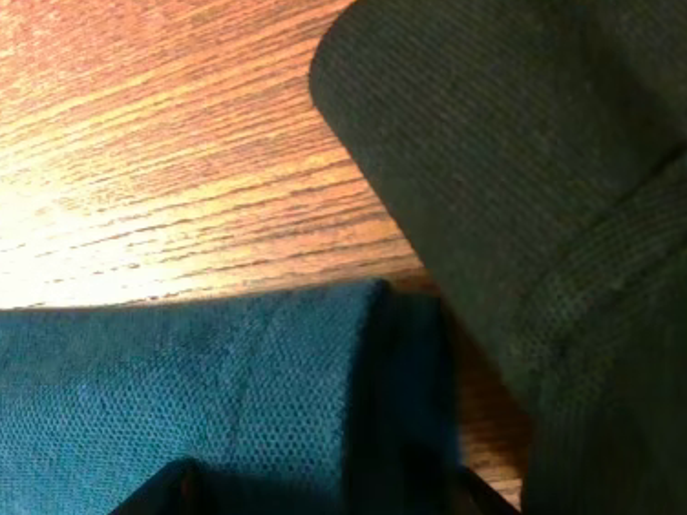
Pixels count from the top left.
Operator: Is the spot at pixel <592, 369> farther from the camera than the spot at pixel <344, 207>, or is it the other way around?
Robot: The spot at pixel <344, 207>.
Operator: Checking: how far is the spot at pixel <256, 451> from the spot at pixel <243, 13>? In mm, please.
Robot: 86 millimeters.
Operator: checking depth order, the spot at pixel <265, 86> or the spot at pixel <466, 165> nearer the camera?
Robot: The spot at pixel <466, 165>.
